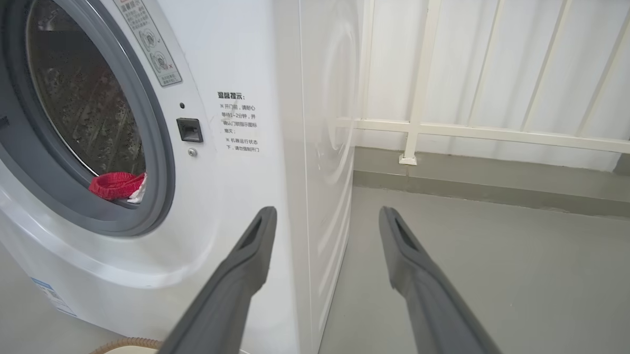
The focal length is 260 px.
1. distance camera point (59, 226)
In camera coordinates, point (59, 226) has a depth of 15.9 inches.
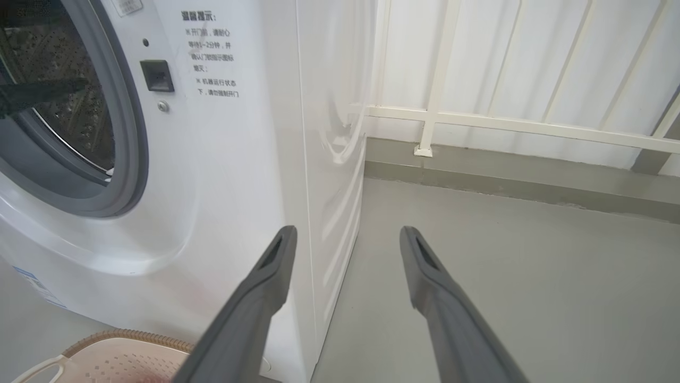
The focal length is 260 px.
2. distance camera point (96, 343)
In camera coordinates, point (96, 343) has a depth of 14.1 inches.
